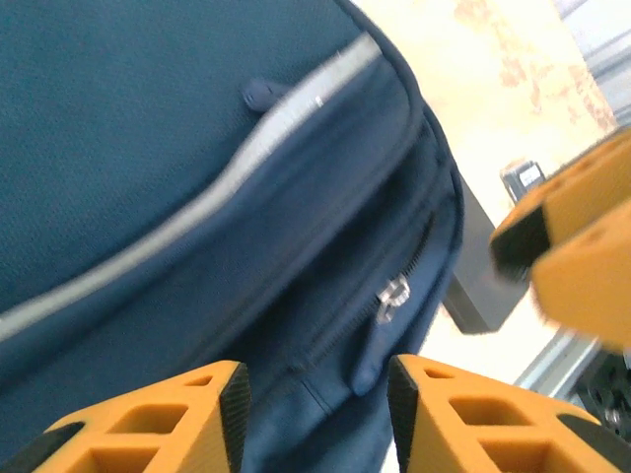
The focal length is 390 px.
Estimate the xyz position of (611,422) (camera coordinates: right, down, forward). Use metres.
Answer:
(0.263, 0.165, 0.333)

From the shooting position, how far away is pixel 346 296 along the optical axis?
13.9cm

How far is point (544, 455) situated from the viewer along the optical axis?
57 mm

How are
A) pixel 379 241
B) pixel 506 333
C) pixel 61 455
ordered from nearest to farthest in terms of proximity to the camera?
pixel 61 455 → pixel 379 241 → pixel 506 333

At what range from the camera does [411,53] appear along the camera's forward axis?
35.8 cm

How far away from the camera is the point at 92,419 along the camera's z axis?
0.214 ft

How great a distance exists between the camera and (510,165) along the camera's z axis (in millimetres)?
383

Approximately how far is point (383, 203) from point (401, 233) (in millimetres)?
14

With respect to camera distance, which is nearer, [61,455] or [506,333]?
[61,455]

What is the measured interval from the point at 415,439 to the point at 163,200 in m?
0.118

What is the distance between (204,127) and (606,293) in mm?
139

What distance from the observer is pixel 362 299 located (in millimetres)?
139

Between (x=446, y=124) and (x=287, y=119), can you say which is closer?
(x=287, y=119)

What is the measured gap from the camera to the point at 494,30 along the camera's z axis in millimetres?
440

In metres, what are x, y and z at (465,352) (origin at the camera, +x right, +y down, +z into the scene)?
(0.118, 0.090, 0.292)

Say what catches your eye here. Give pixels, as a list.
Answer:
- bag [148, 168]

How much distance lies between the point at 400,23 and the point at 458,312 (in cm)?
27.2

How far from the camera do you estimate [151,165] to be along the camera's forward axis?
14.5 centimetres
